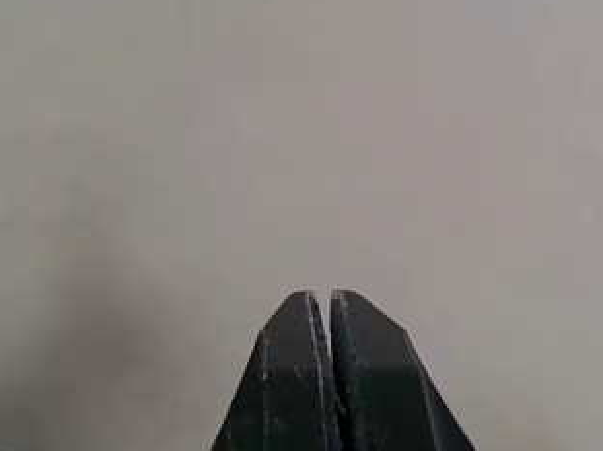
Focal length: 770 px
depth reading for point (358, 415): 7.5 cm
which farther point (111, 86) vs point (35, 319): point (111, 86)
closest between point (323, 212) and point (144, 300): point (144, 300)
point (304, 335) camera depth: 8.6 cm
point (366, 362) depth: 8.0 cm
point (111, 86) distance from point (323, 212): 10.9 cm
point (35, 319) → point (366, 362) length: 17.4 cm
